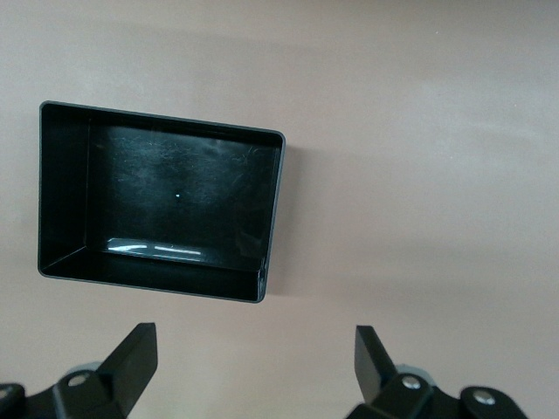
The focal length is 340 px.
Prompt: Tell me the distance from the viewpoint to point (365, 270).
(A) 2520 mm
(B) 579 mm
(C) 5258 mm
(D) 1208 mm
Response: (B) 579 mm

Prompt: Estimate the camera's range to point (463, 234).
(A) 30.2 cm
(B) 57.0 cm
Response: (B) 57.0 cm

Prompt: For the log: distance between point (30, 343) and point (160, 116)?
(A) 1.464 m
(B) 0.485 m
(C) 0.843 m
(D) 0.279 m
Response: (B) 0.485 m

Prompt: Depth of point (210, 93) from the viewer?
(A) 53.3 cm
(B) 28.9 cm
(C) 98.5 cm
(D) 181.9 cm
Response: (A) 53.3 cm

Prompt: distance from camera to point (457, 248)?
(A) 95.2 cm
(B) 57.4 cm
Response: (B) 57.4 cm

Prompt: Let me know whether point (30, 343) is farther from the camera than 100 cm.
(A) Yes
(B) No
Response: (B) No

